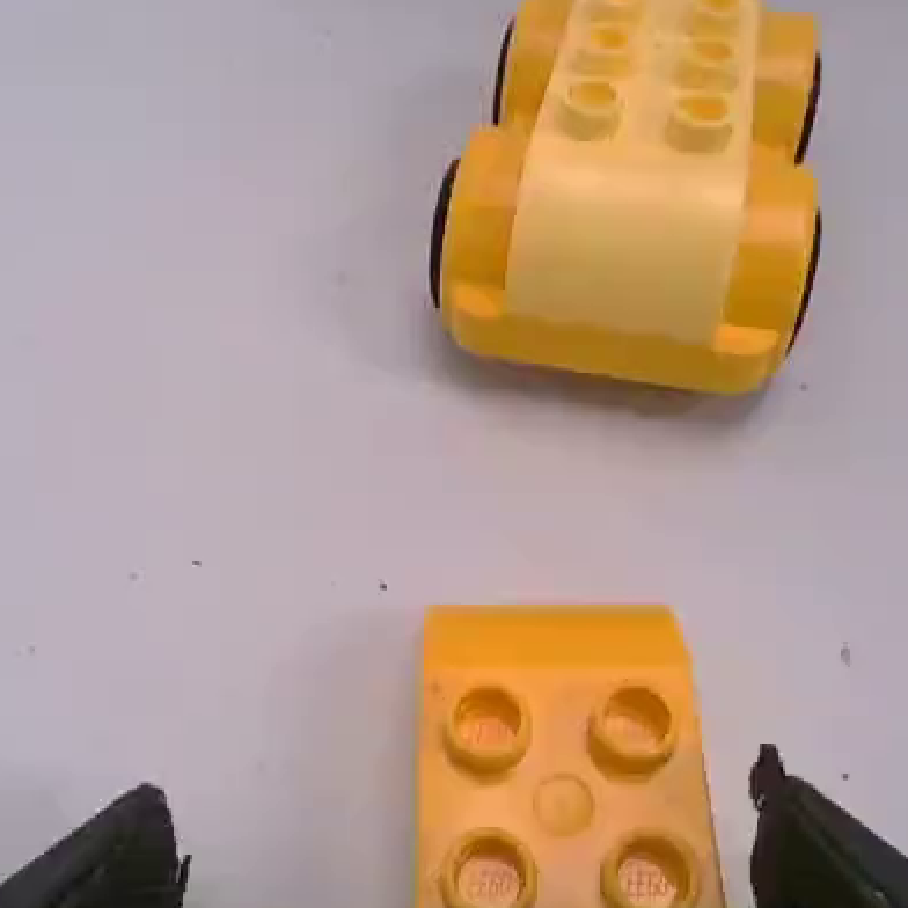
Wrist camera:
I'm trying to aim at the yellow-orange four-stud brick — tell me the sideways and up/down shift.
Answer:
That's 1.0 centimetres to the right and 0.5 centimetres up.
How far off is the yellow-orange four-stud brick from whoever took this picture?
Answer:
Somewhere near 9.2 centimetres.
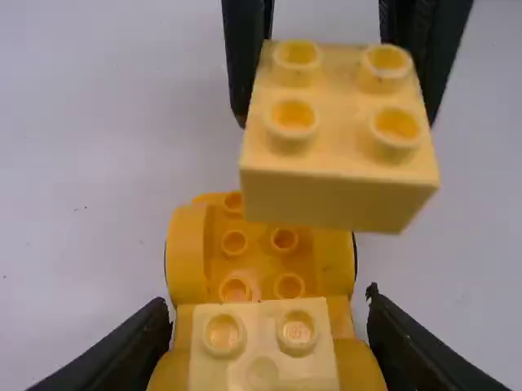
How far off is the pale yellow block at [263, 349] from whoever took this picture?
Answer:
Somewhere near 7.1 centimetres.
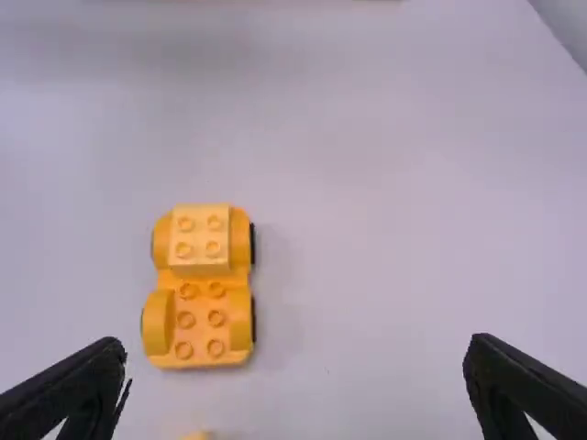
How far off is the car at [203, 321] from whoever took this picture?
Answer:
Somewhere near 19.3 centimetres.
